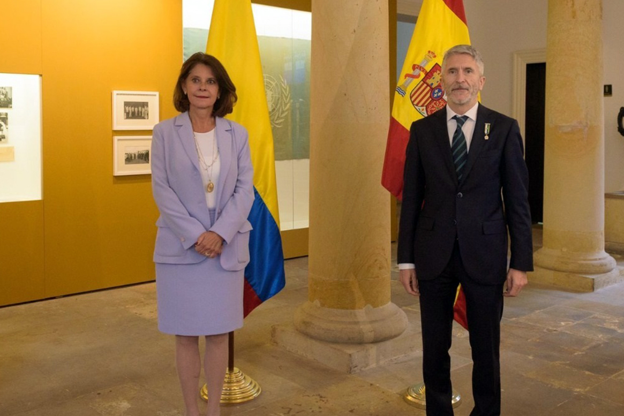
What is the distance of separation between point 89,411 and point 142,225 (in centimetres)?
344

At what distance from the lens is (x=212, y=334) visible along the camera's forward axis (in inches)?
129

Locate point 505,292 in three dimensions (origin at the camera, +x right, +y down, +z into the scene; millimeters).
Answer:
(820, 359, 3093)

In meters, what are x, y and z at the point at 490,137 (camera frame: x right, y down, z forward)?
(0.72, -0.29, 2.97)

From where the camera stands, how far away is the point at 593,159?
7037mm

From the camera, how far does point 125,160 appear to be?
6.97 meters

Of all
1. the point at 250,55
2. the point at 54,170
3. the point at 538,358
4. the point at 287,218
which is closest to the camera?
the point at 250,55

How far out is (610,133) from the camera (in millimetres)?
9979

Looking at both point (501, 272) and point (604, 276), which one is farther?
point (604, 276)

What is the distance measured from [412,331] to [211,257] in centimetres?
216

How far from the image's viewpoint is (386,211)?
4675mm

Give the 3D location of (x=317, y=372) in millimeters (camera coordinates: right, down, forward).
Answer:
(36, 1000, 4449)

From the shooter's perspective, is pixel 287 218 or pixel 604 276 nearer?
pixel 604 276

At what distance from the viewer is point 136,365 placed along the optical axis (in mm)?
4638

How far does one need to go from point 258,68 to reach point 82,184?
3.25 m

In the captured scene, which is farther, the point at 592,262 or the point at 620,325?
the point at 592,262

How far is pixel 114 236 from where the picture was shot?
694cm

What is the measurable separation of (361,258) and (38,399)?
2.02m

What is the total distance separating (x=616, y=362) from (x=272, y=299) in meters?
3.00

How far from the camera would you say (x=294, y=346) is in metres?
4.85

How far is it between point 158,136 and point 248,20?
107 cm

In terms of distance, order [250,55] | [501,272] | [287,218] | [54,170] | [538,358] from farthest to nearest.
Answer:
[287,218], [54,170], [538,358], [250,55], [501,272]

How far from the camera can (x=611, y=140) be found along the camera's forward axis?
9952 mm
